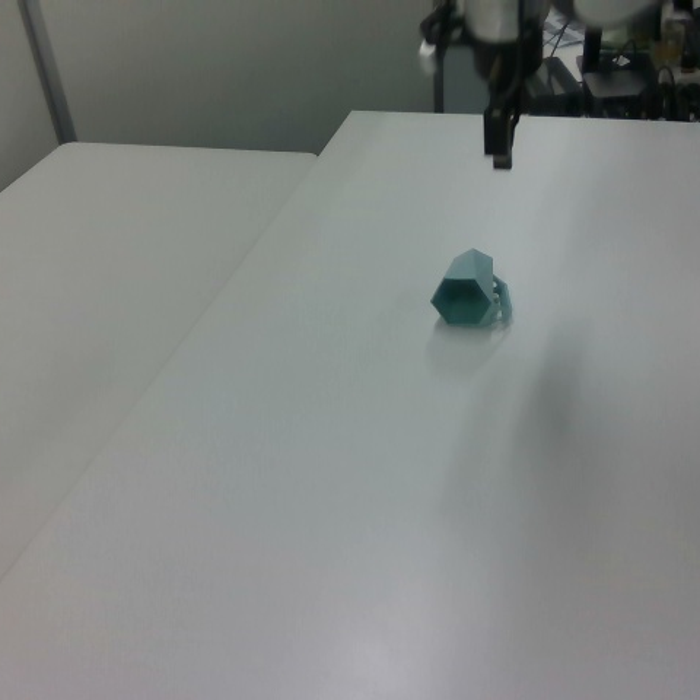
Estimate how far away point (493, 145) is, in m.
1.004
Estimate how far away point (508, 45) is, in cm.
93.6
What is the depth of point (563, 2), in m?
0.794
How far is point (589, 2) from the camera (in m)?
0.778
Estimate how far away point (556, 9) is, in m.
0.817
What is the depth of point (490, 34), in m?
0.917
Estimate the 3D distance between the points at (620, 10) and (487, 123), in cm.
21.7
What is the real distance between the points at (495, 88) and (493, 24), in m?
0.088
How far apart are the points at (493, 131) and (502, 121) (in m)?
0.017
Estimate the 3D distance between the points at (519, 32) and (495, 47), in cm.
3.5
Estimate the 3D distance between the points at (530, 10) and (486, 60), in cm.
7.6
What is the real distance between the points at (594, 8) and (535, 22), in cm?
13.4
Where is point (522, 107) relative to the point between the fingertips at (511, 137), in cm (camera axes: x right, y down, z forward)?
1.7, -4.0, 1.1
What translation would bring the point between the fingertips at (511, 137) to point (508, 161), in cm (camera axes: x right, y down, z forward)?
-1.1, 3.6, -3.5
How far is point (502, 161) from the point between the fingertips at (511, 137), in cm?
5.9
